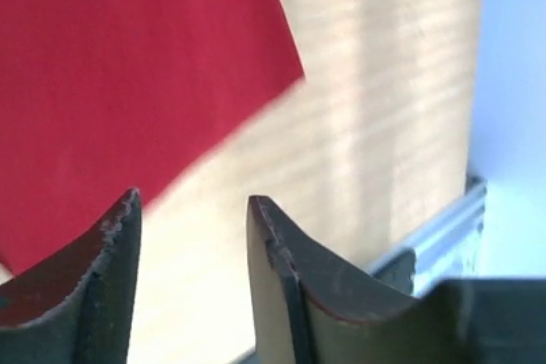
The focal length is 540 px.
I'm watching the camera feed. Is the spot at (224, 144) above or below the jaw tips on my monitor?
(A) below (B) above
B
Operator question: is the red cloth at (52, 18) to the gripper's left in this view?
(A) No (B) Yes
B
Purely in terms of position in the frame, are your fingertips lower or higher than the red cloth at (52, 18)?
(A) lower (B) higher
A
